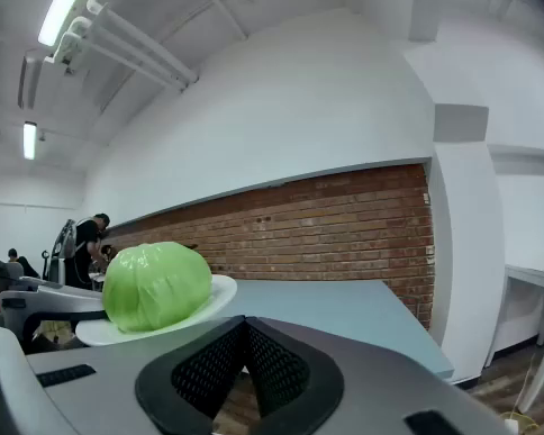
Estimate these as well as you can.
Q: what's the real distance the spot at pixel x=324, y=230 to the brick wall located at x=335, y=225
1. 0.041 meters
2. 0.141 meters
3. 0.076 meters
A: 3
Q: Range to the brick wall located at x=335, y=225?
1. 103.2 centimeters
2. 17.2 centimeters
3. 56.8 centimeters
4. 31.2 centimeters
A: 1
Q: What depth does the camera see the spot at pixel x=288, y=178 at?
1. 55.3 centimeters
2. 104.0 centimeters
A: 2
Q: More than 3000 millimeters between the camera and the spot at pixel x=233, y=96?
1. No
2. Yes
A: 1
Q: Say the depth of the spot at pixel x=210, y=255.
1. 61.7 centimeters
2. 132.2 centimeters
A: 2
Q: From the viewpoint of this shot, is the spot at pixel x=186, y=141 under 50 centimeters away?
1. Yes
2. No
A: 2
